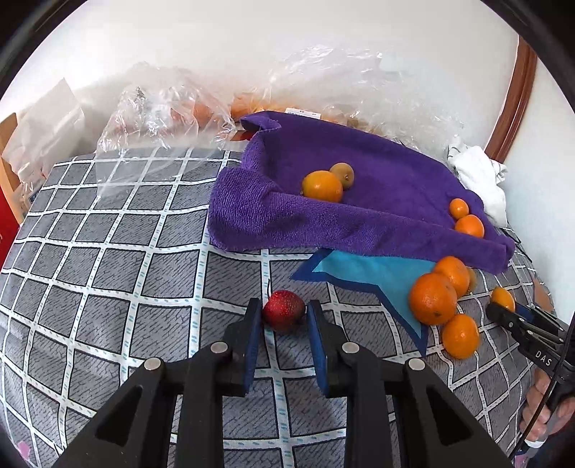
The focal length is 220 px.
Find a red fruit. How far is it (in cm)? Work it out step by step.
Position in the image: (284, 309)
Opposite edges: (270, 326), (295, 294)
Span in the image = √((295 - 270)² + (326 - 294)²) = 41 px
Real span ≈ 2.2 cm
Depth = focal length × real span / span in the image = 220 × 2.2 / 41 = 11.8 cm
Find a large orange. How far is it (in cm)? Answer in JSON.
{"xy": [432, 298], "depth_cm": 12.3}
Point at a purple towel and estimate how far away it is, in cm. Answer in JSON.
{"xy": [390, 223], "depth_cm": 14.8}
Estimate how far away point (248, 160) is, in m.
0.16
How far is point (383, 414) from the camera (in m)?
0.04
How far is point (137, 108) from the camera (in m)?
0.19
